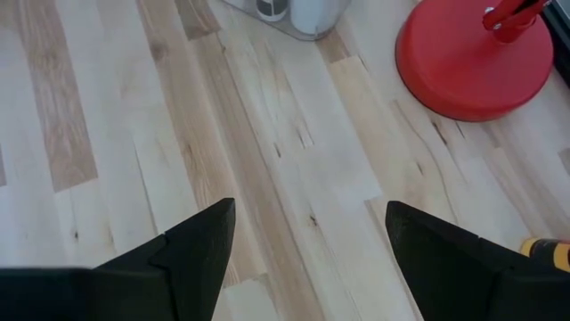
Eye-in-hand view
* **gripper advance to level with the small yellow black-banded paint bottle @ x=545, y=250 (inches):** 4.2
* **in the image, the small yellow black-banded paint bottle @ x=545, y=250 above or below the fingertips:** below
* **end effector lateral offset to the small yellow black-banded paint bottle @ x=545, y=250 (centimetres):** right by 21.1
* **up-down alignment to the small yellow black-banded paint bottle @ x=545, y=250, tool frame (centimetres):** down by 10.1
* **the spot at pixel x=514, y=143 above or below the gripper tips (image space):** above
